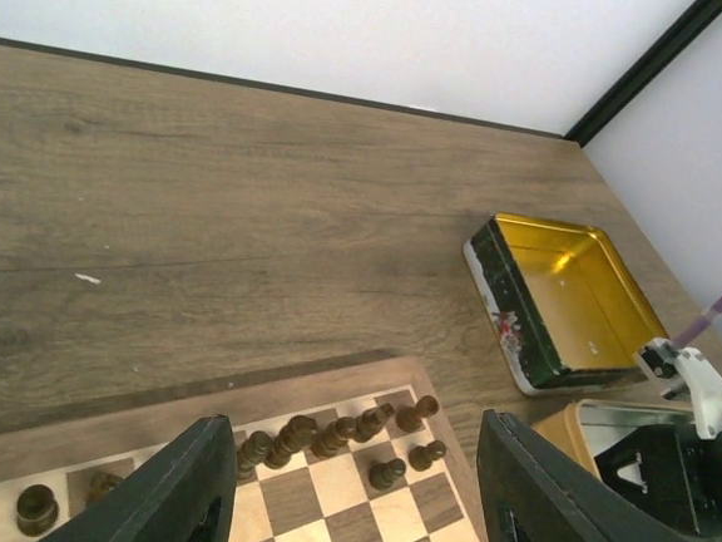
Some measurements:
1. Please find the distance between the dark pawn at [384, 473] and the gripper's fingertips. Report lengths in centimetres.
21.5 cm.
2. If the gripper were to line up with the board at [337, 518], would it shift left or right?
Left.
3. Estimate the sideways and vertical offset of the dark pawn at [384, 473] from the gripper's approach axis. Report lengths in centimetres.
1.7 cm right and 16.2 cm down.
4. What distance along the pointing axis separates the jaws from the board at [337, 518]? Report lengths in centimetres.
12.1 cm.
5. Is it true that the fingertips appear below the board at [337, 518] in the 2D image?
No.
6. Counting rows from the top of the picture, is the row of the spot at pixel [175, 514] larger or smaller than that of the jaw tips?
Larger.
